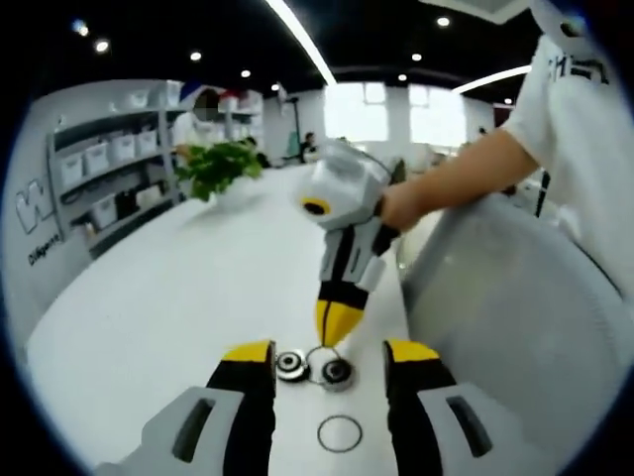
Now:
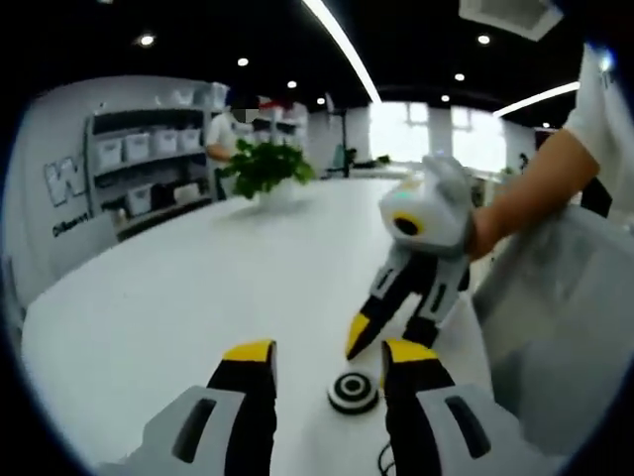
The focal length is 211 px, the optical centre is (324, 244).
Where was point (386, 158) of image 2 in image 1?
[343, 139]
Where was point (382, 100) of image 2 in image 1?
[338, 82]
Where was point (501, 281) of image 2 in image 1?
[427, 264]
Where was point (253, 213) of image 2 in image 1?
[211, 214]
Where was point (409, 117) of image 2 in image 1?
[366, 97]
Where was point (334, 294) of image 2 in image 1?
[280, 285]
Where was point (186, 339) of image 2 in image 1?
[169, 339]
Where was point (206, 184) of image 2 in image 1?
[166, 185]
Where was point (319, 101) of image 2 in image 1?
[273, 88]
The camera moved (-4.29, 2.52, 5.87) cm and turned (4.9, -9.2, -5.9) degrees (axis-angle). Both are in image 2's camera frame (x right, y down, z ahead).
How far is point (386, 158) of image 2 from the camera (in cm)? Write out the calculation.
In image 1: (343, 139)
Lens distortion: too large to triangulate
Estimated depth ≈ 370.2 cm
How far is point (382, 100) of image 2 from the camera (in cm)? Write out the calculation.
In image 1: (338, 82)
Lens distortion: too large to triangulate
Estimated depth ≈ 411.9 cm
